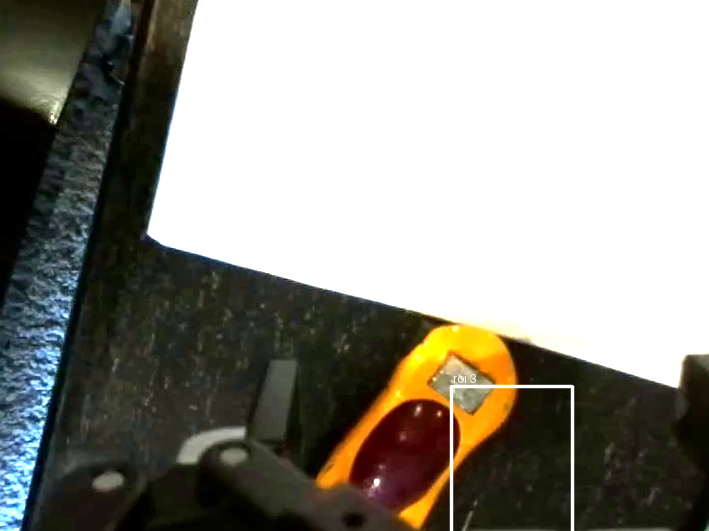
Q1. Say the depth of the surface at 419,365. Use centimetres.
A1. Approximately 17.5 centimeters.

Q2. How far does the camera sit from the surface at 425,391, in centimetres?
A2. Approximately 17.5 centimeters.

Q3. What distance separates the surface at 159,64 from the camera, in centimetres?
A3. Approximately 17.3 centimeters.

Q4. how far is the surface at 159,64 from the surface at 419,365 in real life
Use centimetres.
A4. Approximately 9.7 centimeters.

